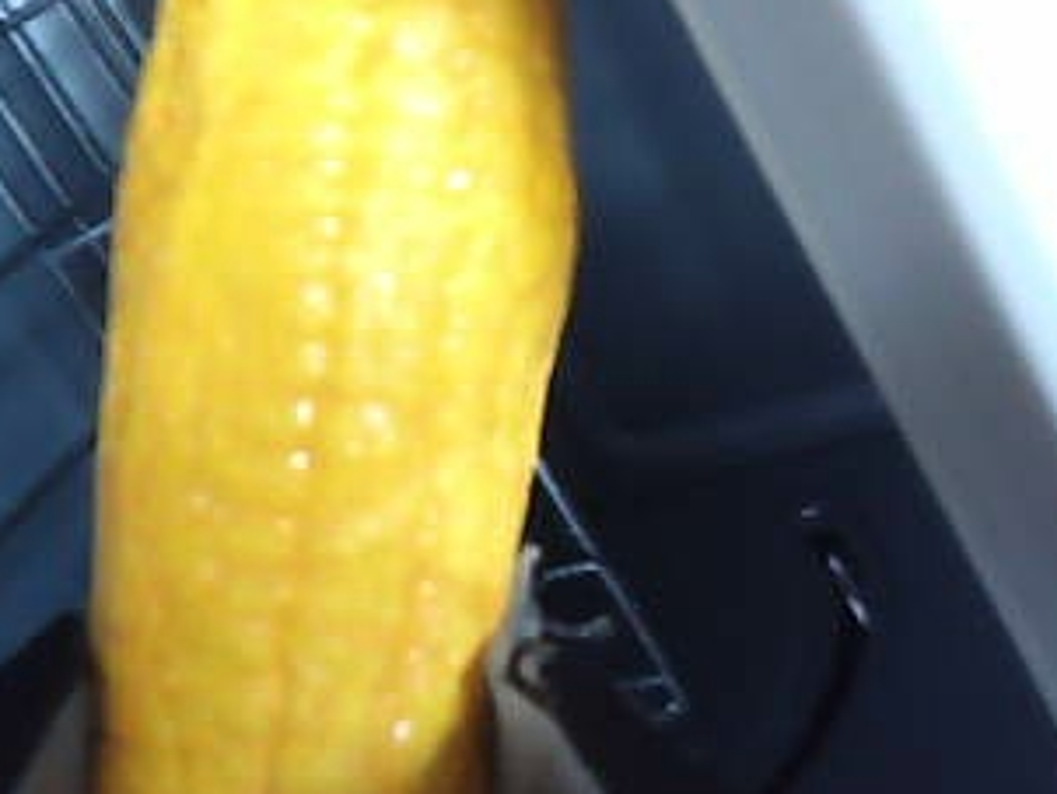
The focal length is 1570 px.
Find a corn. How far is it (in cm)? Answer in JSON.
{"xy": [344, 225], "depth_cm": 10.6}
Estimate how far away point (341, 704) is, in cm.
11.3
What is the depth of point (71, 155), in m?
0.285
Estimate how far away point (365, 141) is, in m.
0.106
